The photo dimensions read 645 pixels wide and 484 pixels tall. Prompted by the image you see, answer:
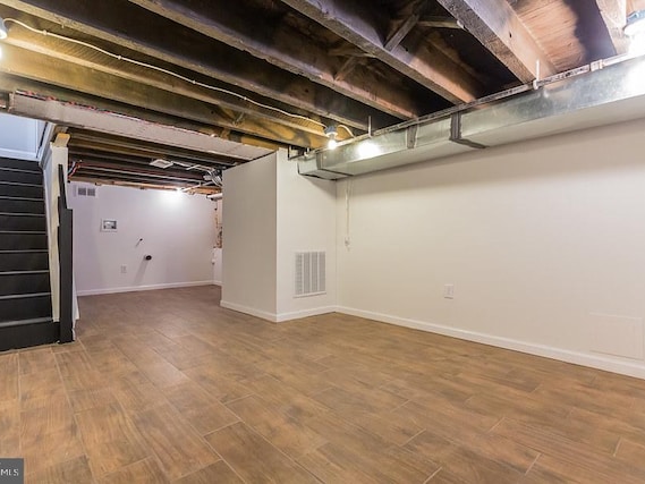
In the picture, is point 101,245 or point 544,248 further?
point 101,245

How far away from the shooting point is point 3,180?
4.53 meters

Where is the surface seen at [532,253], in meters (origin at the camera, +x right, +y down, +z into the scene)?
(1.89, 0.10, 3.11)

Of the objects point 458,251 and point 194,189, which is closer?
point 458,251

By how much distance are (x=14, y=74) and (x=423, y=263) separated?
398cm

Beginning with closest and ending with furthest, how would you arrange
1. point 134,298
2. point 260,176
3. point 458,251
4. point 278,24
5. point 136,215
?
point 278,24 → point 458,251 → point 260,176 → point 134,298 → point 136,215

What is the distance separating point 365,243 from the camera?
450cm

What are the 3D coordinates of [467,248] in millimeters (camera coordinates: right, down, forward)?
(1501, 71, 3540)

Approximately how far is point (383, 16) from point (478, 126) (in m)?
1.39

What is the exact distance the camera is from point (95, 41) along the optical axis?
208 centimetres

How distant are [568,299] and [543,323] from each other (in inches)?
11.6

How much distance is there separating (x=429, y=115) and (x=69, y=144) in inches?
162

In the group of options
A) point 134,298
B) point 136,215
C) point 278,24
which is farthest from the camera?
point 136,215

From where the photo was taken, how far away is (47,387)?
2.25 m

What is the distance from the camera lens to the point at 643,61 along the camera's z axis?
7.08 feet

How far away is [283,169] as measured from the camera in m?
4.31

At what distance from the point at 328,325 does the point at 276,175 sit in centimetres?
199

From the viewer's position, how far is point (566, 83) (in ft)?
7.97

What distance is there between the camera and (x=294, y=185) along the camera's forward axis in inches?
174

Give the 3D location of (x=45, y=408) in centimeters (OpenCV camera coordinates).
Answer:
(-168, 101, 196)

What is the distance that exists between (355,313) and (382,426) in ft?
8.99

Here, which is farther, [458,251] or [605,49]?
[458,251]

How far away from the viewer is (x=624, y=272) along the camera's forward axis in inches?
105
